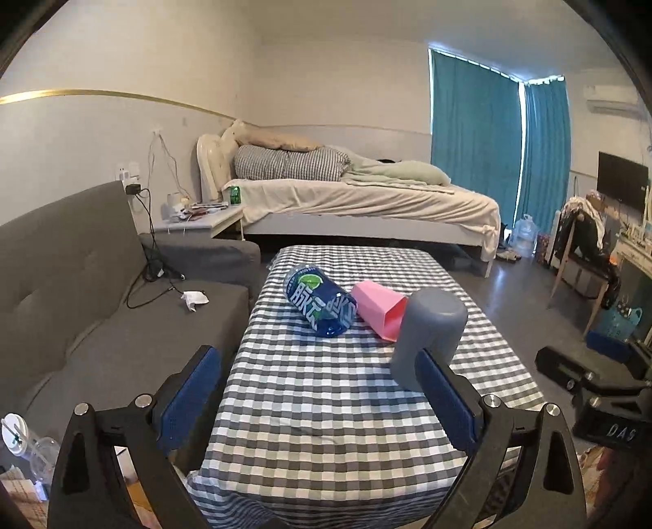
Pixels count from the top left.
Can you estimate how wide the blue drink bottle actually is?

around 6.3 centimeters

How long would the blue drink bottle be if I held it up to a ruler?

around 11.7 centimeters

Distance of the grey cup near 431,330 relative to the blue drink bottle near 320,301?

around 14.4 centimeters

whats closer to the camera the pink cup near 378,309 or the grey cup near 431,330

the grey cup

distance from camera to the blue drink bottle?

around 31.3 centimeters

